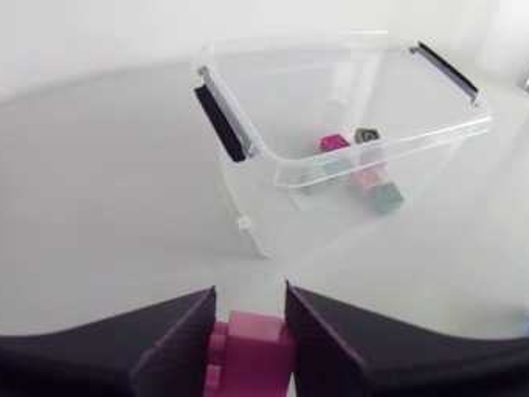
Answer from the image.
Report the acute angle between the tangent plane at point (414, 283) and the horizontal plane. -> roughly 0 degrees
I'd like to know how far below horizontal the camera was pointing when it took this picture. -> roughly 51 degrees
